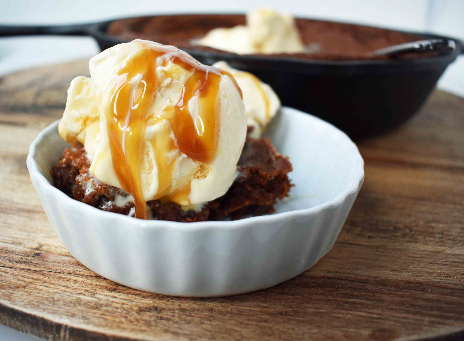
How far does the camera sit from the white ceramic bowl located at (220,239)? ~19.9 cm
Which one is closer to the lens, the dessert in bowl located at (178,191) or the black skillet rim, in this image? the dessert in bowl
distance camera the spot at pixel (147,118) ~21.8 cm
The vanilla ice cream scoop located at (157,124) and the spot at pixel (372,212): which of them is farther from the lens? the spot at pixel (372,212)
